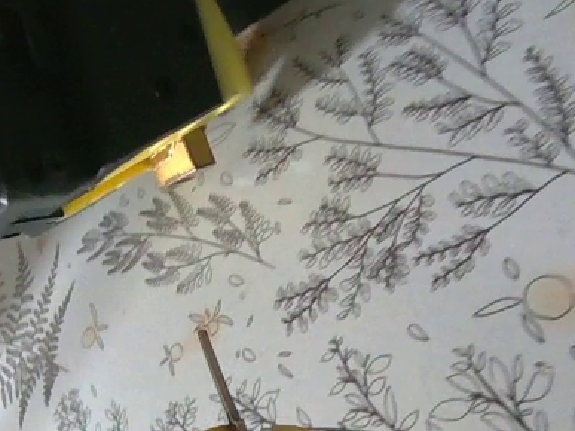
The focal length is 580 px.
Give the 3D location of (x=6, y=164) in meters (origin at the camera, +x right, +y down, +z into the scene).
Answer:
(-0.055, -0.010, 0.111)

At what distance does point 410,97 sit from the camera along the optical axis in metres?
0.154

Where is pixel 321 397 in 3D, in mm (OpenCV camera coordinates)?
(8, 44, 139)

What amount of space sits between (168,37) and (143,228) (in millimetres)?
93

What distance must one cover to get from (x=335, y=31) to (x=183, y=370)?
0.372 ft

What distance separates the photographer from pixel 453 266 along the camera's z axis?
0.426 feet

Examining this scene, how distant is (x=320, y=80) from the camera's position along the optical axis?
0.586 feet

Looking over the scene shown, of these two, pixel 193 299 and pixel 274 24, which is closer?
pixel 193 299

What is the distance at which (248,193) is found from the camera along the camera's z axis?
0.181m

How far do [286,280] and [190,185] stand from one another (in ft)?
0.201

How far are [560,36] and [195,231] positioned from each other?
11.7 centimetres

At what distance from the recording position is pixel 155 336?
7.34 inches

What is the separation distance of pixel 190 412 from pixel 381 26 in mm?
124

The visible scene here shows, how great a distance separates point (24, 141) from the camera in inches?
4.48

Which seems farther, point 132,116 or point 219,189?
point 219,189

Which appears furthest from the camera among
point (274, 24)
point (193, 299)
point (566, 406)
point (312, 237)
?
point (274, 24)

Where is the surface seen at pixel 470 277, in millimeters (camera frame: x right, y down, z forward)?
(39, 13, 126)

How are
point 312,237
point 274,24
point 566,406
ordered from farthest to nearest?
point 274,24 > point 312,237 > point 566,406

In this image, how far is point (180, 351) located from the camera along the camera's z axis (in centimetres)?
17.6

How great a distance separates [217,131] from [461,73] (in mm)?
88

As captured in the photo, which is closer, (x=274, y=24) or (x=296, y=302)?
(x=296, y=302)

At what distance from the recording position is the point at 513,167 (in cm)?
13.0

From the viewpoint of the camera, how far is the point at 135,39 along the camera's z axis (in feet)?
0.429
